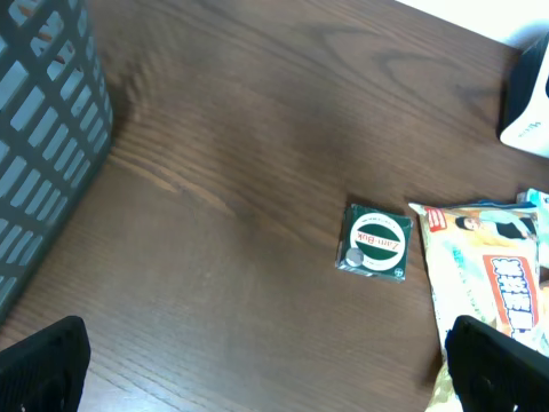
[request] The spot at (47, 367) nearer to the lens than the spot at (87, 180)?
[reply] Yes
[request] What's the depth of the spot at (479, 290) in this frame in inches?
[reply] Along the camera's viewing axis, the spot at (479, 290) is 13.4in out.
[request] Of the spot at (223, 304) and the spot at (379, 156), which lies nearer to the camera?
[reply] The spot at (223, 304) and the spot at (379, 156) differ in depth, and the closer of them is the spot at (223, 304).
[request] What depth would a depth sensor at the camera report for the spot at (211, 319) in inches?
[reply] Seen from the camera, the spot at (211, 319) lies at a depth of 13.5in.
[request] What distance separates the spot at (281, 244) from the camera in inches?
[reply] The camera is separated from the spot at (281, 244) by 14.7in.
